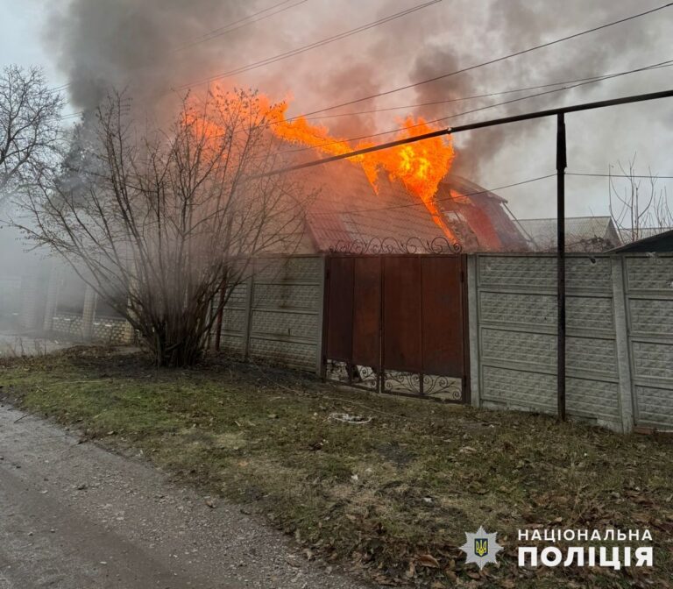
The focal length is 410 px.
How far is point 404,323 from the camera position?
5562 millimetres

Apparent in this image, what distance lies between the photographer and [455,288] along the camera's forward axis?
515 centimetres

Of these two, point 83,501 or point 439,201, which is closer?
point 83,501

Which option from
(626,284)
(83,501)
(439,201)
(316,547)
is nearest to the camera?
(316,547)

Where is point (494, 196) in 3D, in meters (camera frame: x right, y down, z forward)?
(7.25, -4.48, 18.67)

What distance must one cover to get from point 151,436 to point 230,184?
429 centimetres

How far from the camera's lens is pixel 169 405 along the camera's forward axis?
464 centimetres

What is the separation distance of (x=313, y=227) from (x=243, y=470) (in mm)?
6487

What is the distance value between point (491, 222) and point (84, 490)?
58.1 feet

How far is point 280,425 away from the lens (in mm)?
4121

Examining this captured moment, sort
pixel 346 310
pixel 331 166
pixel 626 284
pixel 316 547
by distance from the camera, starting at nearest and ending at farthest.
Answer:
pixel 316 547 → pixel 626 284 → pixel 346 310 → pixel 331 166

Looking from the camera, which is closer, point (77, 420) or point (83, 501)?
point (83, 501)

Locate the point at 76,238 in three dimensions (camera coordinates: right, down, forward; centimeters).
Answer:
(-435, -93, 682)

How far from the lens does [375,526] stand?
2.32m

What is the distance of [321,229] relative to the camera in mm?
9156

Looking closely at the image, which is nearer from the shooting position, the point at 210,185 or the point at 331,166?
the point at 210,185

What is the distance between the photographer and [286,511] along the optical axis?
8.24 ft

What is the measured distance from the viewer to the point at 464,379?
5.02m

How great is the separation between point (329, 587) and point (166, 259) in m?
5.64

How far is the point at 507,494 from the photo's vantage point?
2.71m

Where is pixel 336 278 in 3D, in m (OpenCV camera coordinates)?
(-0.01, -0.25, 6.38)

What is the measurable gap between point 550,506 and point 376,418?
2171mm

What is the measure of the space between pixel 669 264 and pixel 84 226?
785 centimetres
